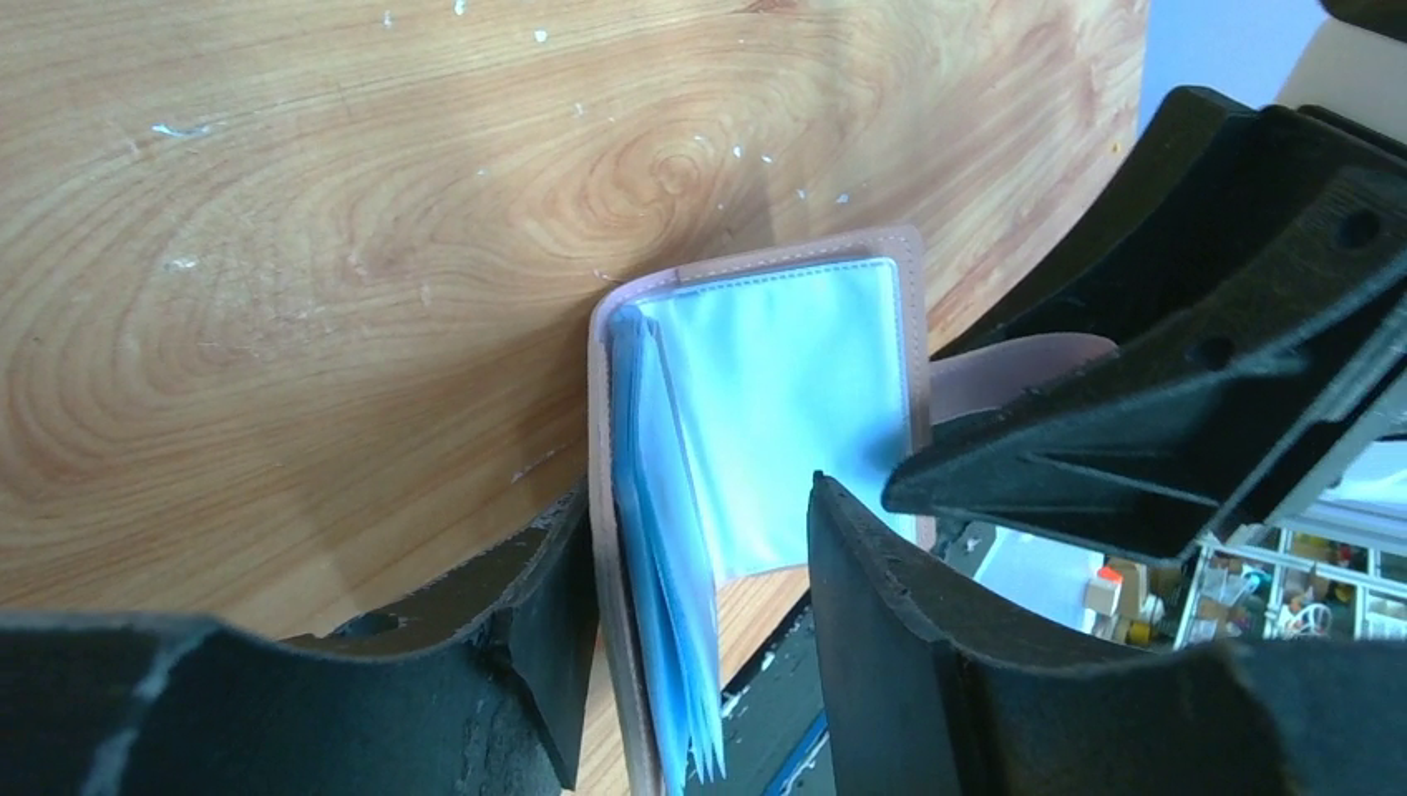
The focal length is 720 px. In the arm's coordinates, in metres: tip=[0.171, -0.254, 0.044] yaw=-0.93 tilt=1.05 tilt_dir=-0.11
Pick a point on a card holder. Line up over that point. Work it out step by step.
Card holder: at (780, 382)
Where the gripper would land: (681, 480)
Gap right in the image ≈ 0.028 m
Gap up in the image ≈ 0.019 m
Image right, in the arm's axes = (cos(yaw), sin(yaw)) = (cos(-0.93), sin(-0.93)) = (0.598, -0.802)
Image up, in the arm's axes = (-sin(yaw), cos(yaw)) = (0.802, 0.598)
Move = gap right × image right + gap up × image up = 0.028 × (0.598, -0.802) + 0.019 × (0.802, 0.598) = (0.032, -0.011) m
New position = tip + move = (0.171, -0.254) + (0.032, -0.011) = (0.203, -0.265) m
Distance to move = √(0.032² + (-0.011)²) = 0.034 m
Already lined up (within 0.02 m)? 0.034 ≥ 0.02, so no
